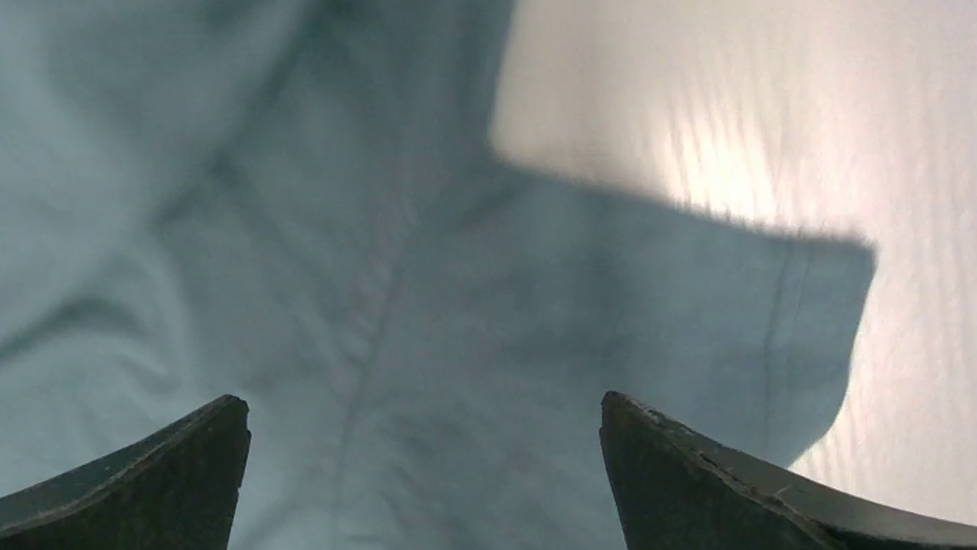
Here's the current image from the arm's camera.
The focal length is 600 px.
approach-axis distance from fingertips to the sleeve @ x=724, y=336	4.2 cm
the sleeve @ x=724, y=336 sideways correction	9.7 cm to the right
